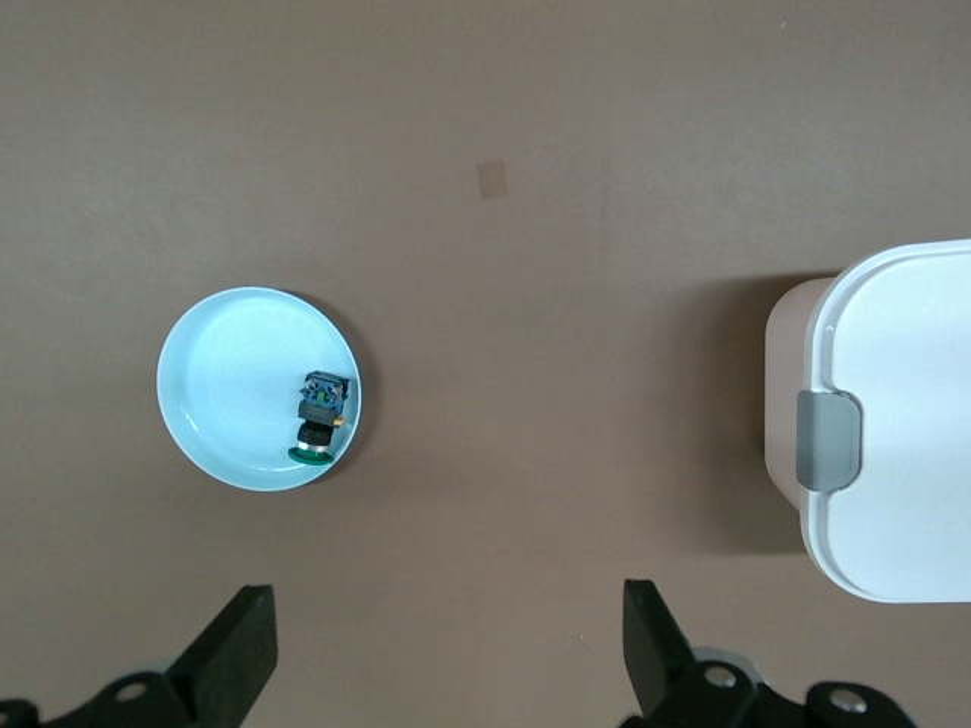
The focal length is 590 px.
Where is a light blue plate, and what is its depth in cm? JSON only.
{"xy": [237, 357], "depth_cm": 53.4}
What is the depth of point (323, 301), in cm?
52.3
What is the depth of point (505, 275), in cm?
51.2
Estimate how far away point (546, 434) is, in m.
0.53
